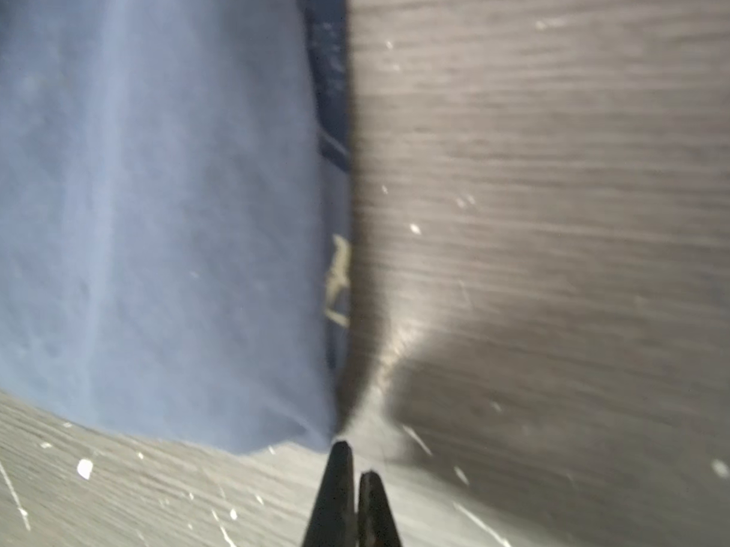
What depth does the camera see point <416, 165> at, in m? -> 0.083m
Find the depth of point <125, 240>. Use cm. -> 8.9cm
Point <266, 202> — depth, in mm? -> 84mm
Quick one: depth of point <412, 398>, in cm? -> 10.0cm
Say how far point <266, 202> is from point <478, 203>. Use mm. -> 44mm
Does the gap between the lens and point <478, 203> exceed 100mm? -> nope
